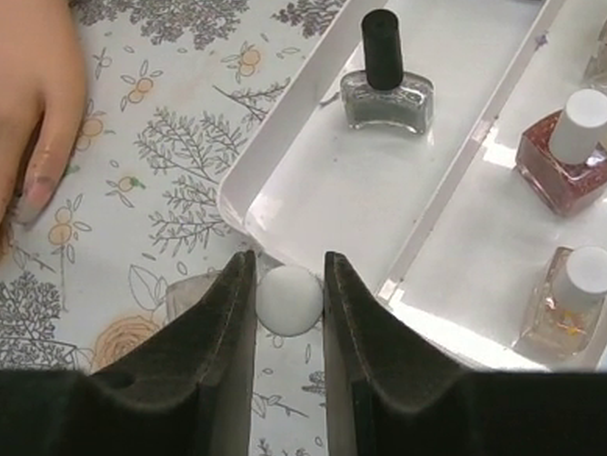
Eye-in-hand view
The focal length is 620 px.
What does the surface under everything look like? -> It is a pale surface printed with a pattern of leaves, branches and flowers.
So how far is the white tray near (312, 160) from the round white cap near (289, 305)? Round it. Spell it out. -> Seven inches.
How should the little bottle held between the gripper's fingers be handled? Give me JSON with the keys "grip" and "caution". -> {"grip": "hold it gently but firmly by the cap and keep it upright", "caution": "avoid squeezing too hard or dropping it, as it may break or spill"}
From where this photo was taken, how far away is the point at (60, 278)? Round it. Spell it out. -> Twelve inches.
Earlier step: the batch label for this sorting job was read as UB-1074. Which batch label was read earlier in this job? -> The batch label read earlier was UB-1074.
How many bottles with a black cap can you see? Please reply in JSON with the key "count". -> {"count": 1}
